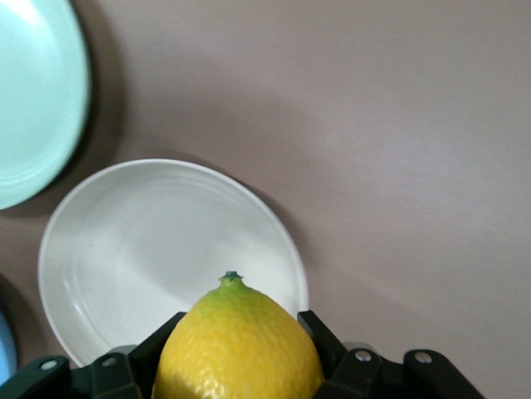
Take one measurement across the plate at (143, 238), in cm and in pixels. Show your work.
Real span: about 19.6 cm
Opposite edges: (39, 279), (280, 223)
Apparent span = sqrt((280 - 39)^2 + (279 - 223)^2) = 247 px
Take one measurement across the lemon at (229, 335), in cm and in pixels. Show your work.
Real span: about 5.0 cm
Opposite edges: (170, 335), (308, 335)
Apparent span = 308 - 170 = 138 px
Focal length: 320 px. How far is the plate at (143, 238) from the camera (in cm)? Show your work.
Distance from the camera = focal length * real span / apparent span = 320 * 19.6 / 247 = 25.4 cm
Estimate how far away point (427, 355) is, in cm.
10.5
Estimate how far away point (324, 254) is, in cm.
25.1
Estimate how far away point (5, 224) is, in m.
0.27
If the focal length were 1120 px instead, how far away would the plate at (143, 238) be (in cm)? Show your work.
Distance from the camera = focal length * real span / apparent span = 1120 * 19.6 / 247 = 88.9 cm
